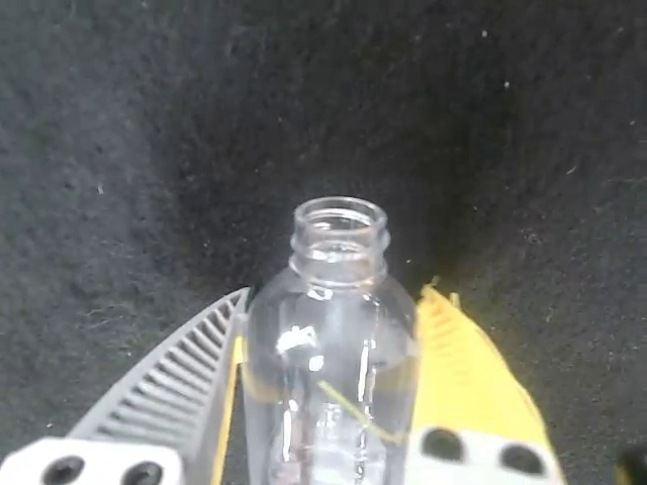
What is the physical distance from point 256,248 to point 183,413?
0.042 metres

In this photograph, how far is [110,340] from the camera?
12.1 centimetres

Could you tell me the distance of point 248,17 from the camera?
0.091 m

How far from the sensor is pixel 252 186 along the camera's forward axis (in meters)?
0.107

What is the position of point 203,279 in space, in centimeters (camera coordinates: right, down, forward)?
(-2.7, 1.1, 11.6)

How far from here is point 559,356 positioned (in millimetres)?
140

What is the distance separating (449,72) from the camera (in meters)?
0.100

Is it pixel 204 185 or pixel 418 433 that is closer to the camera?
pixel 418 433

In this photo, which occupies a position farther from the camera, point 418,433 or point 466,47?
point 466,47

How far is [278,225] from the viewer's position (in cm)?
11.1

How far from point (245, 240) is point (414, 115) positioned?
4.9 centimetres

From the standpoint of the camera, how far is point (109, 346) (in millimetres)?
122

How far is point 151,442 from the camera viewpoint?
80mm

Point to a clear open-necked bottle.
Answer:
(332, 344)

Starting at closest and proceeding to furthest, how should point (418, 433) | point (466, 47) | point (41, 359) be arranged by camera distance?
point (418, 433) < point (466, 47) < point (41, 359)

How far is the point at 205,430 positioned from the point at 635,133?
11.7 cm

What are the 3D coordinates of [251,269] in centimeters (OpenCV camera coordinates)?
(-1.5, 0.8, 11.4)

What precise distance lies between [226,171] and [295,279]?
30 millimetres
